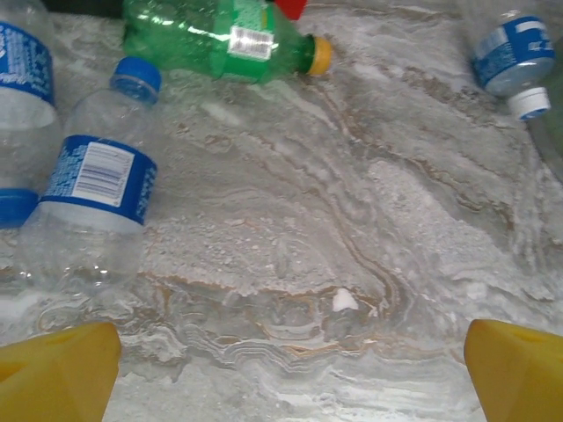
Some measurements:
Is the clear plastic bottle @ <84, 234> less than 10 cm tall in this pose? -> Yes.
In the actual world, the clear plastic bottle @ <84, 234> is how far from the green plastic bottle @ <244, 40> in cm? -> 16.5 cm.
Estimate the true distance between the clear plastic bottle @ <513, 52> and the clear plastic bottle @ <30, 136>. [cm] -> 41.5 cm.
